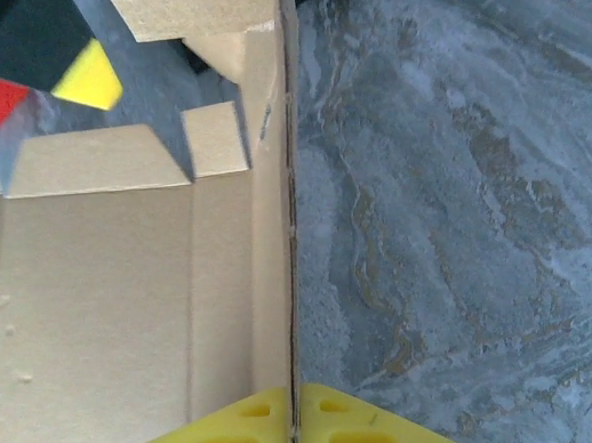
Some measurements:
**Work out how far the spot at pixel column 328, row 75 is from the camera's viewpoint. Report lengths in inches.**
13.6

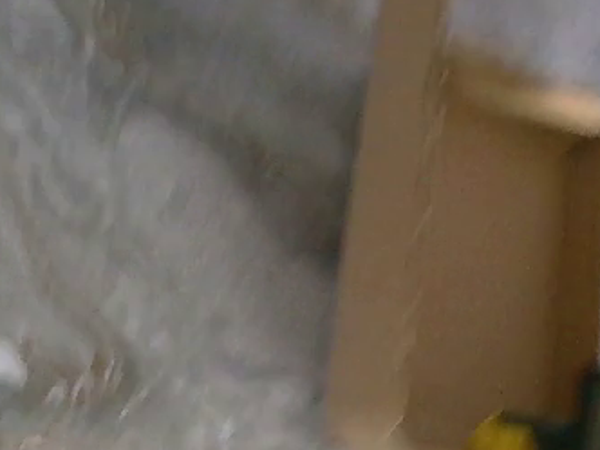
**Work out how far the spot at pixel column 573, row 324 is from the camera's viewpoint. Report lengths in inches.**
15.1

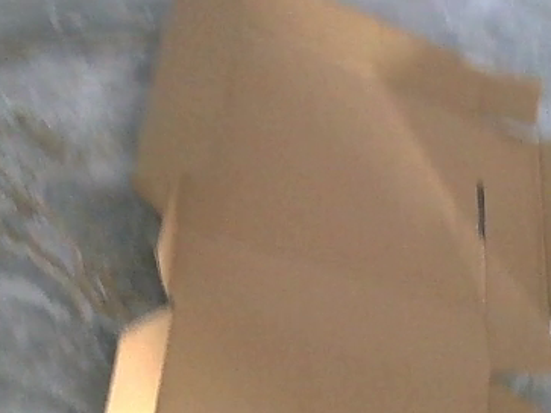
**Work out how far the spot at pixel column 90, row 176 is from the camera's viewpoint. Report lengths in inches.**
11.3

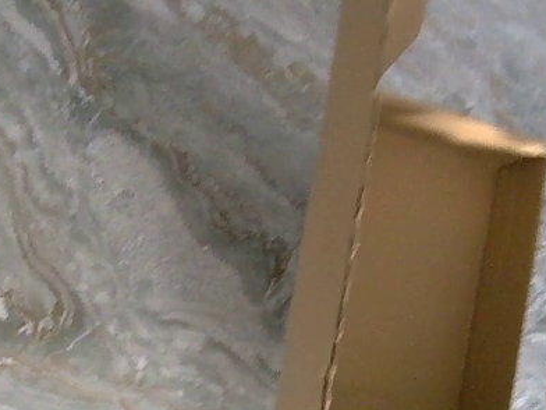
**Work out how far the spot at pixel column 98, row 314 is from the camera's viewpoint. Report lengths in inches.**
13.4

